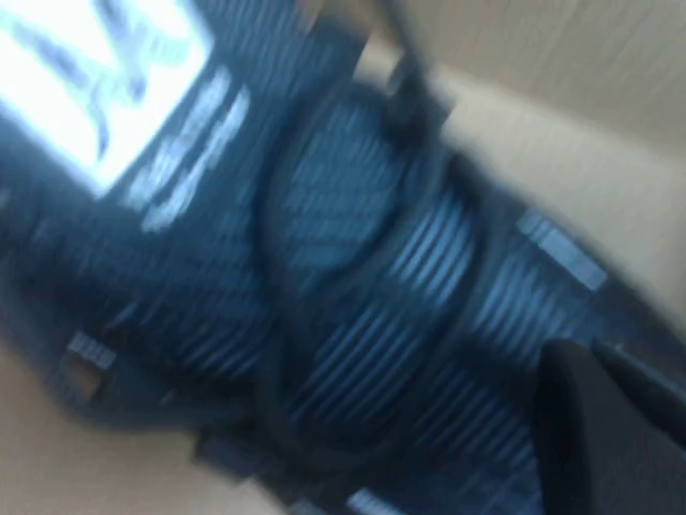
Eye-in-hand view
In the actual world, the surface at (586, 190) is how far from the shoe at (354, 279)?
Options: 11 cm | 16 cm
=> 11 cm
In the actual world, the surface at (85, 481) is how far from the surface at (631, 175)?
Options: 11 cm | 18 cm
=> 18 cm
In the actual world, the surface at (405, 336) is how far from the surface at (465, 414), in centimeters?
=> 2 cm
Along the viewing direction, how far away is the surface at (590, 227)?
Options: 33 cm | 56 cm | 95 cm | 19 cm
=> 19 cm
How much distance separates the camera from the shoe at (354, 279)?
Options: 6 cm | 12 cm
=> 12 cm
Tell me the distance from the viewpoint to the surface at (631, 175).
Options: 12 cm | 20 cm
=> 20 cm
